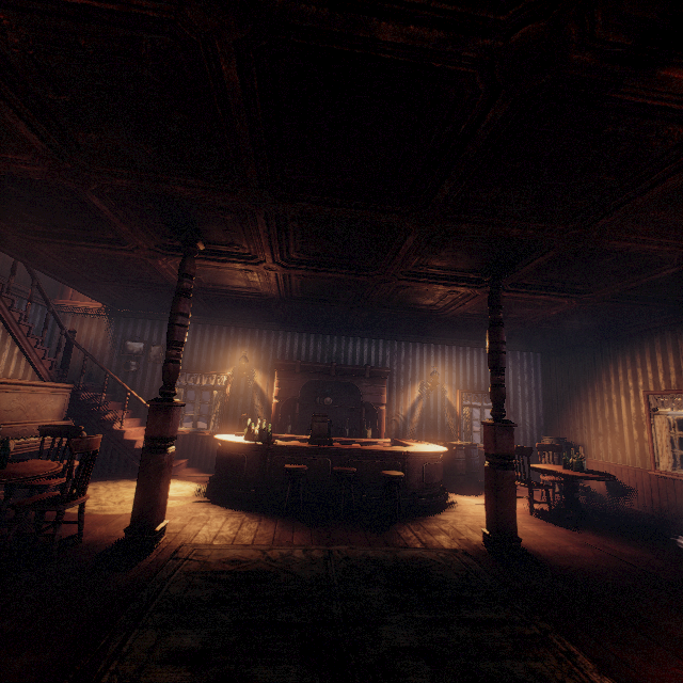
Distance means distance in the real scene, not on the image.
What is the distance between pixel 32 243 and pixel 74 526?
14.1ft

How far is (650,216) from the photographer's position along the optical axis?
12.1ft

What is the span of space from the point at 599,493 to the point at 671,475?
75.1 inches

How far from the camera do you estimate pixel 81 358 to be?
8.91 m

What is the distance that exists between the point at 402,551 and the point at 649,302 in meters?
6.22

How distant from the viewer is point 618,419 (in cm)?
779

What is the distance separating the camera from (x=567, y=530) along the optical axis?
5.50 m

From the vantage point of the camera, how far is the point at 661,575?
13.1ft

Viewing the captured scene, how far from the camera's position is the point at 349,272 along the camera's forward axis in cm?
574

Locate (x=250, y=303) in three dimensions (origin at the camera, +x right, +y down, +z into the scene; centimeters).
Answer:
(-211, -88, 790)

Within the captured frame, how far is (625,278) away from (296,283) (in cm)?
536

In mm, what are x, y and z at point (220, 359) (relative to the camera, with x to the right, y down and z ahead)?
(-3311, 481, 9336)

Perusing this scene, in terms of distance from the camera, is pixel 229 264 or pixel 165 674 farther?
pixel 229 264

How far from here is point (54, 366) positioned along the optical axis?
24.0ft

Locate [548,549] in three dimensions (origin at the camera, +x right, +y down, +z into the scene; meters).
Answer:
(2.82, 2.84, 4.67)

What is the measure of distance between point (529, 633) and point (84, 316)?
1094cm

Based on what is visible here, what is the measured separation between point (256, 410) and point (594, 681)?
8003 mm

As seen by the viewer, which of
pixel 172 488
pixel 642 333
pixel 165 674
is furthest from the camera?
pixel 642 333

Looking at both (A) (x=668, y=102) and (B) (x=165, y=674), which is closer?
(B) (x=165, y=674)

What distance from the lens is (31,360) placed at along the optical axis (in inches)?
262

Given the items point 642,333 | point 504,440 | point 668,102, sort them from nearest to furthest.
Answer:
1. point 668,102
2. point 504,440
3. point 642,333

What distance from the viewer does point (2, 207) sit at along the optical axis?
14.3 ft

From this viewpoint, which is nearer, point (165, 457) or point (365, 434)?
point (165, 457)
